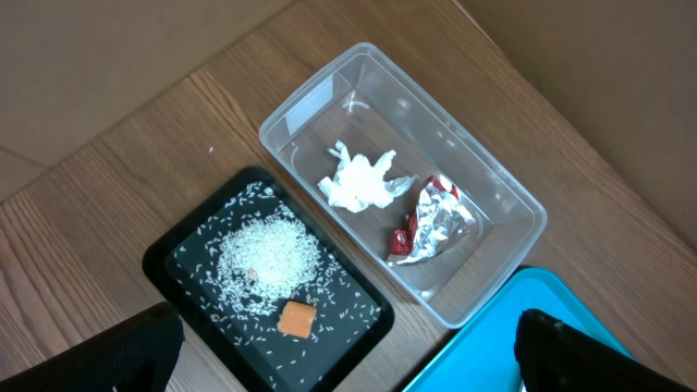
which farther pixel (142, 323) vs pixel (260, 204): pixel (260, 204)
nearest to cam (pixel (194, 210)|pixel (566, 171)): pixel (194, 210)
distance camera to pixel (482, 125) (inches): 21.3
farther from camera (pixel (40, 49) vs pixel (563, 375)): pixel (40, 49)
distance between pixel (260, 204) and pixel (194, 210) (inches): 3.3
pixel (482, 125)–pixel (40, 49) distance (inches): 21.1
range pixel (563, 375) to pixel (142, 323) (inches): 3.7
